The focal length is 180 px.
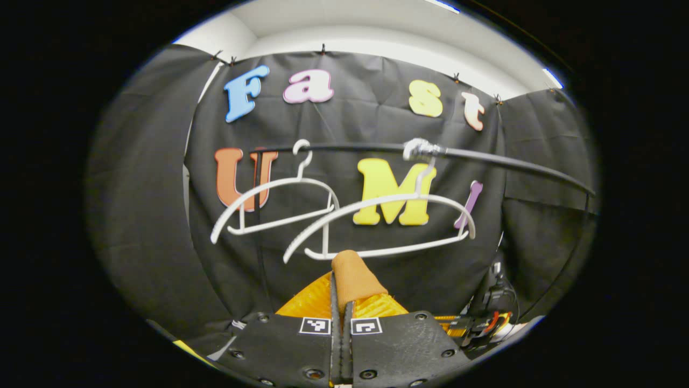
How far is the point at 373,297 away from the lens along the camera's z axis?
90 mm

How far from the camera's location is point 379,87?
1.994ft

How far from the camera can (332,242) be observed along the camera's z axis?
0.67m

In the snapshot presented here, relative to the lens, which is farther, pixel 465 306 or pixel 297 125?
pixel 465 306

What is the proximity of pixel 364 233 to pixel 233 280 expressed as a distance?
0.73 m

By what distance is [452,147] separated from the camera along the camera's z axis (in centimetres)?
62.8

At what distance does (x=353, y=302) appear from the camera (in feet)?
0.28

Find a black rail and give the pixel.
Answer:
[484,157]

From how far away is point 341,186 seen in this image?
2.141 ft

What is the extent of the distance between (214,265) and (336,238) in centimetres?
65.2

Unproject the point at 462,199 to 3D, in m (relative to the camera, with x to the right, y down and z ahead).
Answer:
(0.537, 0.006, 0.651)

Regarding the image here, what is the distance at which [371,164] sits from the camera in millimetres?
632

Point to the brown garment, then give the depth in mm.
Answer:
[353,272], 118 mm

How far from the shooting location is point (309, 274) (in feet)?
2.22

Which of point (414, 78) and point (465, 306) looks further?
point (465, 306)

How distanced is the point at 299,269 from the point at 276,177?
451 millimetres

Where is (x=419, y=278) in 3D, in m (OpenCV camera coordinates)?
(0.378, 0.455, 0.714)

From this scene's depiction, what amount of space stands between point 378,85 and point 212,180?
875 millimetres
